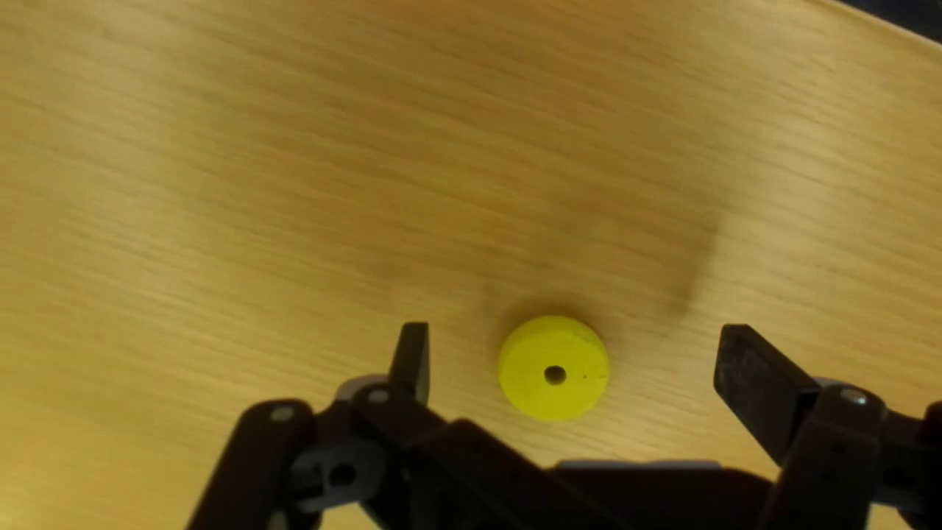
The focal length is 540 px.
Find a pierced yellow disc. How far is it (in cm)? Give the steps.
Pixel: (554, 359)
Opposite edges: (498, 368), (608, 368)
Size in the image = 608 - 498 = 110 px
True size ~ 3.6 cm
Depth = focal length * true size / size in the image = 540 * 3.6 / 110 = 17.7 cm
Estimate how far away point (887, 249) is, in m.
0.166
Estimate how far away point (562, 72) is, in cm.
15.3
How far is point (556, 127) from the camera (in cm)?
15.9
